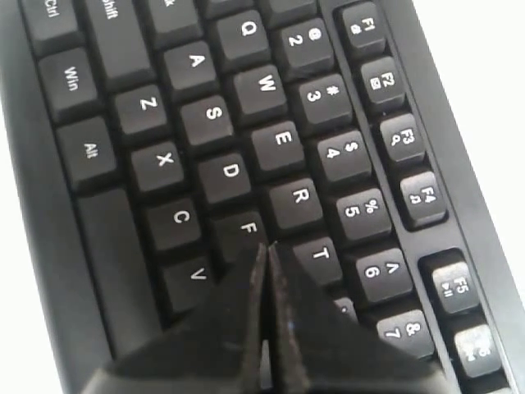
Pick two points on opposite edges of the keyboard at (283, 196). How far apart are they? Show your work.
Real size ≈ 14.7 cm
Opposite edges: (20, 196), (481, 196)
Size in pixels = 481 - 20 = 461 px
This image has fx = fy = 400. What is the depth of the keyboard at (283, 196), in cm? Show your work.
Depth = focal length * real size / size in pixels = 400 * 14.7 / 461 = 12.8 cm
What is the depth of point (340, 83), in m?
0.128
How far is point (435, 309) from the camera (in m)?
0.122
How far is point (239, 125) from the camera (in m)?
0.129
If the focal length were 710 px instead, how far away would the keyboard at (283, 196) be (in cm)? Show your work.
Depth = focal length * real size / size in pixels = 710 * 14.7 / 461 = 22.6 cm
